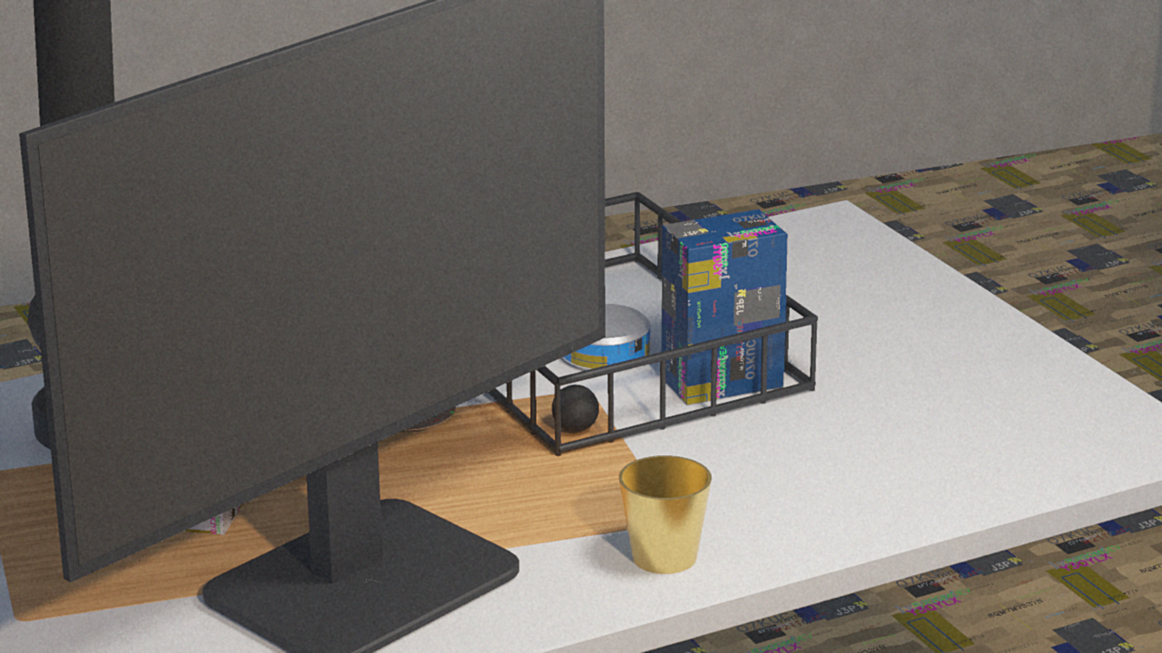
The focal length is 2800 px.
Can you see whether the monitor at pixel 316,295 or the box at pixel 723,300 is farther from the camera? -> the box
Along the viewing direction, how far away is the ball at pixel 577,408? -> 2.48 metres
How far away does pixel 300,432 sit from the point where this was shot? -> 2.16 metres
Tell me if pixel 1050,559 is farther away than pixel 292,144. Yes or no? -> yes
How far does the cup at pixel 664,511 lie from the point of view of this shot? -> 2.25 metres
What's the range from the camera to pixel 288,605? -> 2.22 metres
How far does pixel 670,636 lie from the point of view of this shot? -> 2.23 metres
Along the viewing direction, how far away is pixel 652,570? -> 2.28 metres
